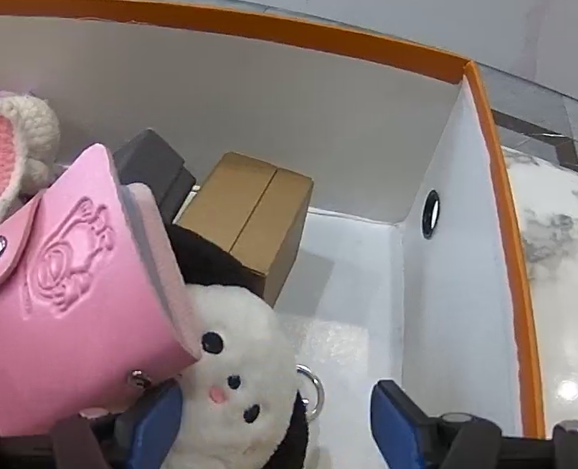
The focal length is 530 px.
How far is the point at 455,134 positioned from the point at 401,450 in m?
0.157

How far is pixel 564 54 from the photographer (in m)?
1.142

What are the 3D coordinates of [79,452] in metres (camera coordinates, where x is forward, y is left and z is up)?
(0.078, 0.034, -0.036)

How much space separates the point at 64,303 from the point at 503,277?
0.417ft

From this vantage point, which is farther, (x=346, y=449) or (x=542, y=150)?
(x=542, y=150)

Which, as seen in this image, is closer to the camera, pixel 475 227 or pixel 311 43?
pixel 475 227

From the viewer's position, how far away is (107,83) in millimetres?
243

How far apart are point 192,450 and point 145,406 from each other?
0.053 meters

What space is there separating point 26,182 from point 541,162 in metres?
0.339

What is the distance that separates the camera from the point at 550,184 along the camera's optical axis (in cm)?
35.2

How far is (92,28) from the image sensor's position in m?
0.221

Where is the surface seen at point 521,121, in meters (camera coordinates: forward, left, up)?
(1.109, -0.519, 0.258)

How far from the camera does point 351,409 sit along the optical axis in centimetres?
22.7

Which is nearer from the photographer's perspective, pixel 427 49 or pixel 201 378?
pixel 201 378

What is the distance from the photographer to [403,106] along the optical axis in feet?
0.776

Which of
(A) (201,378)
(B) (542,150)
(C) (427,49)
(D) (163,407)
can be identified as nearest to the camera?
(D) (163,407)

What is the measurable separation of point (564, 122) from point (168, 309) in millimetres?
1258

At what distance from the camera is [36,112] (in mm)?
211

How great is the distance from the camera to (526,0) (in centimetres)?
107.8

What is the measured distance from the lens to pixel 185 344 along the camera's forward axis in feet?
0.427

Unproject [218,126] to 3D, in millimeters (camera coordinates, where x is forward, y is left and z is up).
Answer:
(257, 34, 53)

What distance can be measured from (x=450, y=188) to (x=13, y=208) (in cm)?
17.8

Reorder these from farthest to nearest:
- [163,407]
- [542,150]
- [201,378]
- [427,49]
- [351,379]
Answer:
1. [542,150]
2. [351,379]
3. [427,49]
4. [201,378]
5. [163,407]
